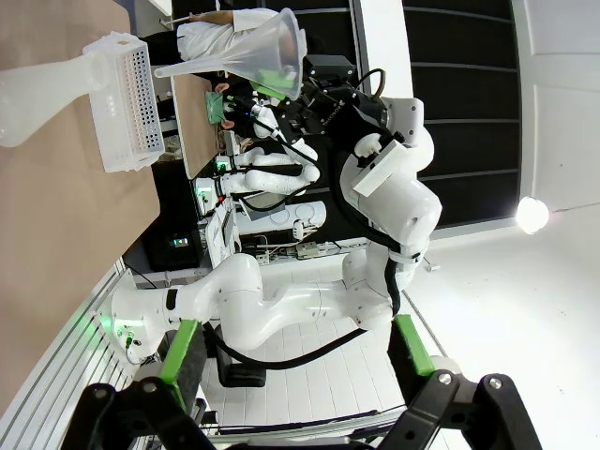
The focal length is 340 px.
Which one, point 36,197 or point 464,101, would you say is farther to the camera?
point 464,101

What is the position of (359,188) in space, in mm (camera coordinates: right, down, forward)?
(70, -49, 388)

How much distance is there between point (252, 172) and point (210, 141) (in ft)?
2.204

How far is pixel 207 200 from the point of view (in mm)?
1891

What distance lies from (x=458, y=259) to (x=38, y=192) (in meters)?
5.147

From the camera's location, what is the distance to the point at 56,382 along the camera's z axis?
496 mm

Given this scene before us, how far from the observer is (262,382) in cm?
249.0

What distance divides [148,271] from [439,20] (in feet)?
16.586

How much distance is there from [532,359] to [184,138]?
369.9 cm

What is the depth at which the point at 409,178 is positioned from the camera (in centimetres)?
49.2

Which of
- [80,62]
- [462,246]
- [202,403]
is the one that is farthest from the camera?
[462,246]

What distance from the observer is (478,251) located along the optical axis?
4.814 metres

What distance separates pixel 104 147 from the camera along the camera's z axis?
579 mm

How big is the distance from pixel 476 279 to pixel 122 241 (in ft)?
14.950

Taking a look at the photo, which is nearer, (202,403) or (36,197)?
(36,197)

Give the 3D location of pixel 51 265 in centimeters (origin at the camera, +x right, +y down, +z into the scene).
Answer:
(-35.7, 5.0, 39.6)

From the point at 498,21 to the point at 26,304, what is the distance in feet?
20.630

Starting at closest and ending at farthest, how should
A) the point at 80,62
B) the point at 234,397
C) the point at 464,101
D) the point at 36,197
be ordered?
the point at 80,62 < the point at 36,197 < the point at 234,397 < the point at 464,101

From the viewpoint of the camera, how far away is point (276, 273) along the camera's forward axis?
15.766 ft

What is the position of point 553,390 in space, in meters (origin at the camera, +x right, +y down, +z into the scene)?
(2.437, 1.525, 2.324)

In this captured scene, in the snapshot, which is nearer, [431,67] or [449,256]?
[431,67]

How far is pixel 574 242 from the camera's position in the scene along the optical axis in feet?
13.330

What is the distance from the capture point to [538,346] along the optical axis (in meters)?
2.895
